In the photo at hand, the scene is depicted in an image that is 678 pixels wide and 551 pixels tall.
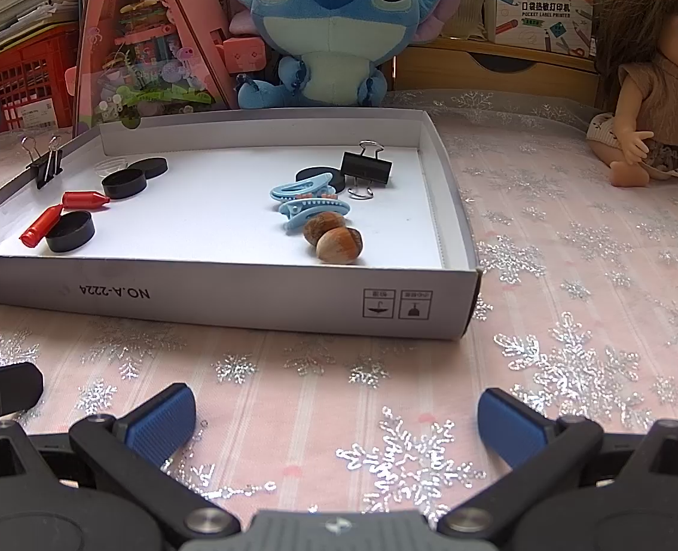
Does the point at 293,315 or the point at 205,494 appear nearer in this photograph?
the point at 205,494

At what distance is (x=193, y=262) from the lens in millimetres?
166

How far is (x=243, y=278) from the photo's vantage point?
0.553 feet

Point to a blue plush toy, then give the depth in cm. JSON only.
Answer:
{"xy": [334, 6], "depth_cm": 31.2}

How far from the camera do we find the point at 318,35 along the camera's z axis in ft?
1.087

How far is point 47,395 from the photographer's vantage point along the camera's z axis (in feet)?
0.496

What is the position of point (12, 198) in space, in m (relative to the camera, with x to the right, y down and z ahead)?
(-0.239, -0.058, 0.259)

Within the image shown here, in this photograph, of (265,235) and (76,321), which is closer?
(76,321)

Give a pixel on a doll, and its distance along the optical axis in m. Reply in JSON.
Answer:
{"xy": [669, 79], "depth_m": 0.311}

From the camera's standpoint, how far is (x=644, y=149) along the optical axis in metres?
0.293

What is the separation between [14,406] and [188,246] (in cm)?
13.5

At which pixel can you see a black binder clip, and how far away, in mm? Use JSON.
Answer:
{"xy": [366, 168], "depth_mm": 292}

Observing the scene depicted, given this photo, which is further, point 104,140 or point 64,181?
point 104,140

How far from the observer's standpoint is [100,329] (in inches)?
7.18

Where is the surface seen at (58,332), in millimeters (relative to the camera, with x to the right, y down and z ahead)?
(-133, 26, 180)

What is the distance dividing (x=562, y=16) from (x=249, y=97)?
0.352 meters

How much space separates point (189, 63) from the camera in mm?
353

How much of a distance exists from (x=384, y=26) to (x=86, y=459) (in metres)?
0.368

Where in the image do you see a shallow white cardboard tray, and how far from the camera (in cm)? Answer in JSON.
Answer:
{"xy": [225, 297], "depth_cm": 17.5}

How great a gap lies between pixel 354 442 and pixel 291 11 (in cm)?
33.2

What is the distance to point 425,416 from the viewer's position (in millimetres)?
152
